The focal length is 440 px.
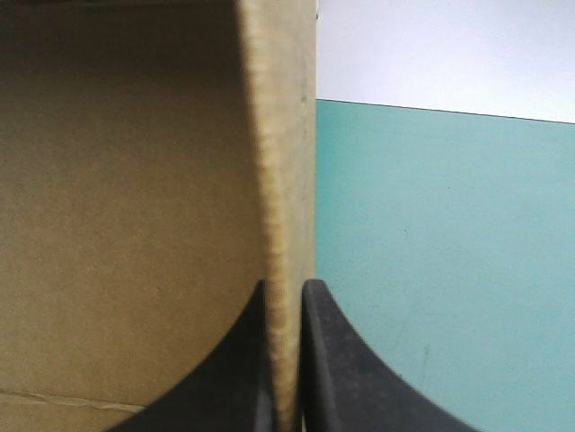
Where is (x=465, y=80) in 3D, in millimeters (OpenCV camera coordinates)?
(269, -172, 672)

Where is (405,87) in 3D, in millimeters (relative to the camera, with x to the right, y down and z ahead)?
(185, -167, 692)

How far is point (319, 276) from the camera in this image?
1.756 feet

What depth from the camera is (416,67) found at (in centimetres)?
69.1

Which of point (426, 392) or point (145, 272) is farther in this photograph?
point (426, 392)

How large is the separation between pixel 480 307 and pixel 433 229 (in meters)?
0.106

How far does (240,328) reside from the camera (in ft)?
0.299

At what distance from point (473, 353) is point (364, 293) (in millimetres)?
125

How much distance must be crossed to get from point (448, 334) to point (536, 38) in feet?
1.462

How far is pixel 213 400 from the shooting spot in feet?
0.218

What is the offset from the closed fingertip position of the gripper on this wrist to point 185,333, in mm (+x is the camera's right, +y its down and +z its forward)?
(-46, 28, 73)

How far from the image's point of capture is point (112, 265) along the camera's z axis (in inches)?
7.91

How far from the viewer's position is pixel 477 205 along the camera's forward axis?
56.1 centimetres

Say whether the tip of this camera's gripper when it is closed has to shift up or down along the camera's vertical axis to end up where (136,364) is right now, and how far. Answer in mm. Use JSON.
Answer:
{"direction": "down", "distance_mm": 44}

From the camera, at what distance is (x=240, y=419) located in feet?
0.200

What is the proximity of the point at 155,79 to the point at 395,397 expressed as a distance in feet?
0.513

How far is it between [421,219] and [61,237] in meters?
0.449

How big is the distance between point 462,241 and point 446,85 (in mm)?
264

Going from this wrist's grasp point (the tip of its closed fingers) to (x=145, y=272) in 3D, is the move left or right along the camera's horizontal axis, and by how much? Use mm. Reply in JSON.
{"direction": "left", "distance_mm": 64}

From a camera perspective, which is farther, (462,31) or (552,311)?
(462,31)

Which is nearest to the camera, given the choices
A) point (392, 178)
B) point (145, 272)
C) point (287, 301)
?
point (287, 301)

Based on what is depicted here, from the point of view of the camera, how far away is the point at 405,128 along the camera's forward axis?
64.9 cm

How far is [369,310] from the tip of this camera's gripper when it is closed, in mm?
405

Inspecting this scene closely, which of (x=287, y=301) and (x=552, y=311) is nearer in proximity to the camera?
(x=287, y=301)

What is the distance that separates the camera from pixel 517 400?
43.1cm

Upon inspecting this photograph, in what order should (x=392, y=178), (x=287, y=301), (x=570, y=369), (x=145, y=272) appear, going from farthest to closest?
(x=392, y=178), (x=570, y=369), (x=145, y=272), (x=287, y=301)

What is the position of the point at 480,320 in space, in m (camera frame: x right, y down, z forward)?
(0.208, 0.135, 0.480)
